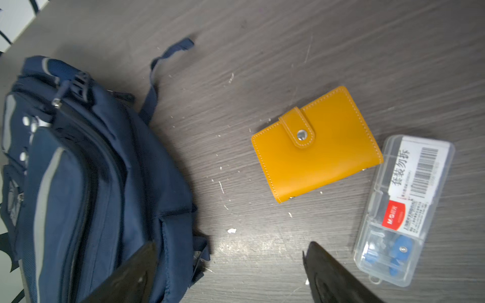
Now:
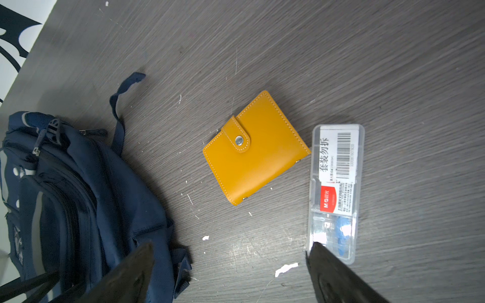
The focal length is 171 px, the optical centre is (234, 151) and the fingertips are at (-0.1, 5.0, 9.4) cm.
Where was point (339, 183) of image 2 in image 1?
[411, 201]
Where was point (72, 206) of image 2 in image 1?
[94, 170]
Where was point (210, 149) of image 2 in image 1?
[261, 138]
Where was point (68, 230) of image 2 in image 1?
[85, 195]
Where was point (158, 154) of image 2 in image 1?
[193, 132]
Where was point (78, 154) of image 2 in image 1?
[108, 116]
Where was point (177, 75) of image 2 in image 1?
[233, 51]
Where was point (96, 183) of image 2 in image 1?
[128, 151]
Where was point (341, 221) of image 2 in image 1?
[402, 241]
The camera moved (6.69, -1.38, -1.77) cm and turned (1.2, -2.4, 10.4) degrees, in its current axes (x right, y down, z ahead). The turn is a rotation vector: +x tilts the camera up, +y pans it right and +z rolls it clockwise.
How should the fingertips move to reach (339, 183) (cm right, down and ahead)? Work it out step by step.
In image 1: (411, 201)
Lens distortion: small
With the camera's turn undone = (411, 201) rotated by (-1.2, 2.4, -10.4) degrees = (434, 172)
Parallax in x = 434 - 339 = 95 px
Pixels from centre = 434 - 234 = 200 px
Depth = (focal length * move right - pixels from centre * move ahead) / parallax = (171 * 6.69 - 200 * (-1.77)) / 95 = (1143.99 - (-354)) / 95 = 1497.99 / 95 = 15.8 cm
Right of the camera ≈ 9.8 cm
Down from the camera ≈ 2.8 cm
From the fingertips = (right, down, depth) - fingertips = (9.8, 2.8, 15.8) - (-0.1, 5.0, 9.4) = (9.9, -2.2, 6.4) cm
Between the fingers? no
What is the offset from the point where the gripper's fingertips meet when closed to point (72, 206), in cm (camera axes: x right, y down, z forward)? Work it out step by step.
In image 1: (94, 170)
Lens distortion: small
With the camera's turn undone = (94, 170) rotated by (-1.2, 2.4, -10.4) degrees = (111, 197)
Parallax in x = 111 - 72 = 39 px
Pixels from centre = 111 - 234 = -123 px
Depth = (focal length * move right - pixels from centre * move ahead) / parallax = (171 * 6.69 - (-123) * (-1.77)) / 39 = (1143.99 - 217.71) / 39 = 926.28 / 39 = 23.8 cm
Right of the camera ≈ -22.6 cm
Down from the camera ≈ 7.2 cm
From the fingertips = (right, down, depth) - fingertips = (-22.6, 7.2, 23.8) - (-0.1, 5.0, 9.4) = (-22.5, 2.2, 14.4) cm
Between the fingers? no
